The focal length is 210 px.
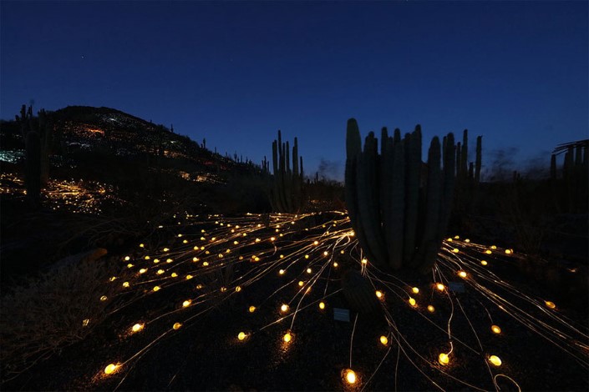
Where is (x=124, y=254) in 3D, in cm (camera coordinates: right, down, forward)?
(-298, 103, 376)

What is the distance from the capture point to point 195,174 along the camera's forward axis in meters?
11.7

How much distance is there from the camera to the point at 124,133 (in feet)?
83.1

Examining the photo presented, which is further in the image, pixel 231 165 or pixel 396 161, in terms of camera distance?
pixel 231 165

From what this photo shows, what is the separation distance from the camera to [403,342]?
5.71 ft

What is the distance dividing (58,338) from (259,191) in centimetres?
812

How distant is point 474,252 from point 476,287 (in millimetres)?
1249

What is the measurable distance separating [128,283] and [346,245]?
3.06 metres

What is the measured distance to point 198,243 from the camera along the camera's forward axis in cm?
405

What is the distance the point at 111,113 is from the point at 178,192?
127 feet

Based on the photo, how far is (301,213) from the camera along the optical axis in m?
6.17

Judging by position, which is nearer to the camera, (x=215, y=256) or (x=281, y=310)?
(x=281, y=310)

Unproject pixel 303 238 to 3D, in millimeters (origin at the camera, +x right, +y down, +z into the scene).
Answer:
(174, 797, 4051)

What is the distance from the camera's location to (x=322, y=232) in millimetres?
4344

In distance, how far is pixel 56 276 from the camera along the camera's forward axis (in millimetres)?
2133

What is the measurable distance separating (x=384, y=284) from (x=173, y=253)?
3.31 meters

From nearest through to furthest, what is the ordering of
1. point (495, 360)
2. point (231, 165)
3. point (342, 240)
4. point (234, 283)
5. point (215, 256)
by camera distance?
1. point (495, 360)
2. point (234, 283)
3. point (215, 256)
4. point (342, 240)
5. point (231, 165)

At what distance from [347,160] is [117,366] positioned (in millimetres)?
2859

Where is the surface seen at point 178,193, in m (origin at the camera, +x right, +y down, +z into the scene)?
(-3.05, -0.05, 5.64)

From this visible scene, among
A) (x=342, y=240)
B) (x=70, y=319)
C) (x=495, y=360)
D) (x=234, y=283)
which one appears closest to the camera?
(x=495, y=360)

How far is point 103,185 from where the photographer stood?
5523mm

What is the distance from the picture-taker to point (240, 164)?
98.5 feet

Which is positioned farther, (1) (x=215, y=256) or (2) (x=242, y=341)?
(1) (x=215, y=256)
